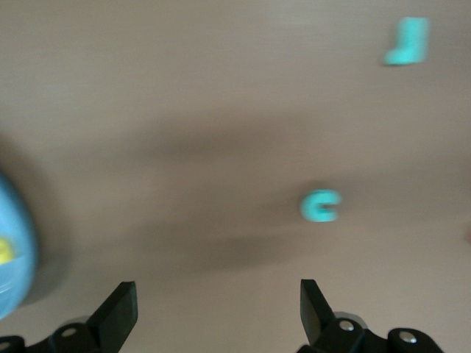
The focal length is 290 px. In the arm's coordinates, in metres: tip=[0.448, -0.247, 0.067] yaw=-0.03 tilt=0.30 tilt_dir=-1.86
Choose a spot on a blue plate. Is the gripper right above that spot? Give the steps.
Blue plate: at (18, 248)
Going straight down, the gripper lands at: (231, 222)
Error right in the image ≈ -0.180 m
Error up in the image ≈ -0.018 m
Image right, in the arm's axes = (cos(yaw), sin(yaw)) = (cos(-0.03), sin(-0.03)) = (1.000, -0.030)
Image up, in the arm's axes = (-sin(yaw), cos(yaw)) = (0.030, 1.000)
Move = error right × image right + error up × image up = -0.180 × (1.000, -0.030) + (-0.018) × (0.030, 1.000) = (-0.181, -0.013) m
New position = tip + move = (0.448, -0.247) + (-0.181, -0.013) = (0.267, -0.260) m
Length of the move = √((-0.181)² + (-0.013)²) = 0.181 m
Lined up (within 0.02 m)? 0.181 ≥ 0.02, so no
